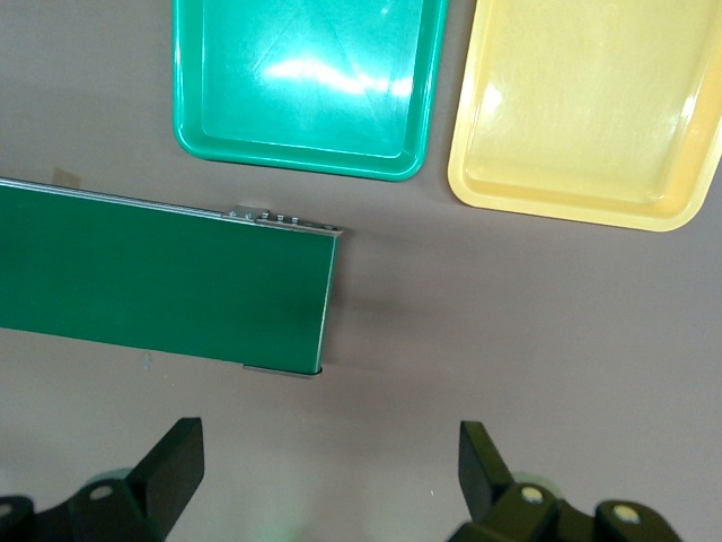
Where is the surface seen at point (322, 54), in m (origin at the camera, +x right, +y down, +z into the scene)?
(-0.042, -0.216, 0.431)

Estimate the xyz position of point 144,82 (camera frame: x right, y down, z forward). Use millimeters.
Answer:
(-224, -194, 442)

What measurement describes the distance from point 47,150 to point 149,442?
37.5 cm

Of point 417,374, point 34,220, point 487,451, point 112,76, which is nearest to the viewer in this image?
point 487,451

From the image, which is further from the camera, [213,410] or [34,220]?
[213,410]

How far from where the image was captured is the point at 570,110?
1.444 feet

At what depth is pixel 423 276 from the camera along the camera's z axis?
0.497 m

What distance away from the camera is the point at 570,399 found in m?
0.542

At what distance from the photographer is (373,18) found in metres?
0.420

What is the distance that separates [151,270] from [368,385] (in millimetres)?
281

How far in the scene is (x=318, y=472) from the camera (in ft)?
1.912

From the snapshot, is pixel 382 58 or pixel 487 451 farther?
pixel 382 58

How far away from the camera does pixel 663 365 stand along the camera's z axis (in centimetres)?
52.5

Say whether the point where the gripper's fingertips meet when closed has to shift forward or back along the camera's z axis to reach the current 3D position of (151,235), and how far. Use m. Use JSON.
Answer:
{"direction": "forward", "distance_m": 0.252}

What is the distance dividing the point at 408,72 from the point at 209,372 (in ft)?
1.356

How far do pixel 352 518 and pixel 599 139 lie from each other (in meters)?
0.569

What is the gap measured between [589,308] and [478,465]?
44.8 centimetres

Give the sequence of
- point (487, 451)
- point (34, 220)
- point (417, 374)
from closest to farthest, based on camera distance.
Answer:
point (487, 451) < point (34, 220) < point (417, 374)

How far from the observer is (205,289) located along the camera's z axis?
43.0 centimetres

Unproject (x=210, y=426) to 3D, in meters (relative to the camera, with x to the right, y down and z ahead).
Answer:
(-0.199, 0.199, 0.563)

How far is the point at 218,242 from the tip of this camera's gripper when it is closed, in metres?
0.297

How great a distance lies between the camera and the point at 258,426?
1.844ft

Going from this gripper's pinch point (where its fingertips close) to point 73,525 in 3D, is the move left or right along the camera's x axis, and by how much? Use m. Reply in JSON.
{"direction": "left", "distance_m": 0.053}

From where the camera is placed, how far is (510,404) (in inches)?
21.49

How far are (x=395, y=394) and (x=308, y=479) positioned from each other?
17.6 cm

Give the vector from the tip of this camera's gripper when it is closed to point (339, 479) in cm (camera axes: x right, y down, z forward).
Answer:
(-2.3, 21.8, 42.2)

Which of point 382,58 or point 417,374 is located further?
point 417,374
